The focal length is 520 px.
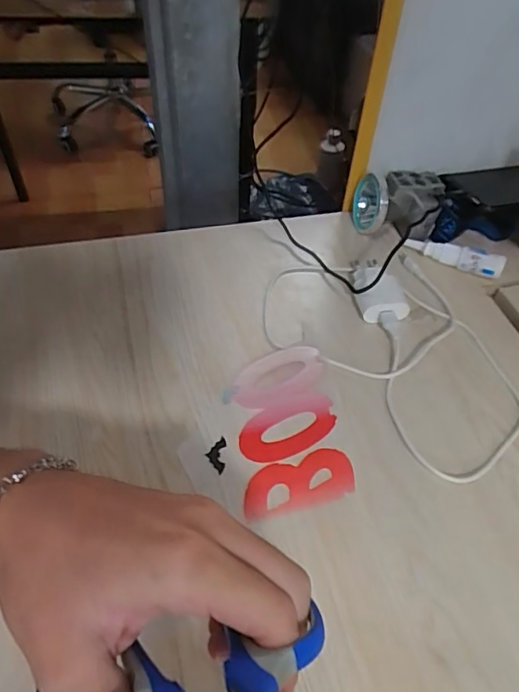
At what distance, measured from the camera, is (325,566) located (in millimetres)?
321

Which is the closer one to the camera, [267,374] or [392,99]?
[267,374]

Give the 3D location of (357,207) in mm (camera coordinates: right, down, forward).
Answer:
(105, -147, 563)

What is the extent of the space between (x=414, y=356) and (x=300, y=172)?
1690mm

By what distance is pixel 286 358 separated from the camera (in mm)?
435

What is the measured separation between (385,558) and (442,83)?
0.441 meters

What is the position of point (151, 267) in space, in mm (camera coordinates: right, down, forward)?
(-104, -75, 508)

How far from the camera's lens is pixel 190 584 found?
0.184 metres

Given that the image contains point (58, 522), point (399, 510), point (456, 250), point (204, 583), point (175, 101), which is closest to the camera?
point (204, 583)

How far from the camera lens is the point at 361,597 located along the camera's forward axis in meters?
0.312

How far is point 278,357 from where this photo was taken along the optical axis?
1.433 feet

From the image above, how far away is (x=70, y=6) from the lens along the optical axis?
1006 mm

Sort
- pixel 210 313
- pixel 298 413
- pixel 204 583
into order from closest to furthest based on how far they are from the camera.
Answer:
1. pixel 204 583
2. pixel 298 413
3. pixel 210 313

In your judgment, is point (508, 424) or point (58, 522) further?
point (508, 424)

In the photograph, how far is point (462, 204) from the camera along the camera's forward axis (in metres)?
0.546

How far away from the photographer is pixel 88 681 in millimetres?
181

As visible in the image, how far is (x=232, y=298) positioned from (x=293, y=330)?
0.218ft

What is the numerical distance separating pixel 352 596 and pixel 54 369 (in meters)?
0.291

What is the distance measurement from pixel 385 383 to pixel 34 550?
0.299 meters

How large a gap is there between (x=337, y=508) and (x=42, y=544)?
0.209 metres

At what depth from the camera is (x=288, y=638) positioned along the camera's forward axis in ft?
0.630

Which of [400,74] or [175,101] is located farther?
[175,101]

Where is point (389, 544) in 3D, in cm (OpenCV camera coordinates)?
(8.7, 13.3, 33.6)
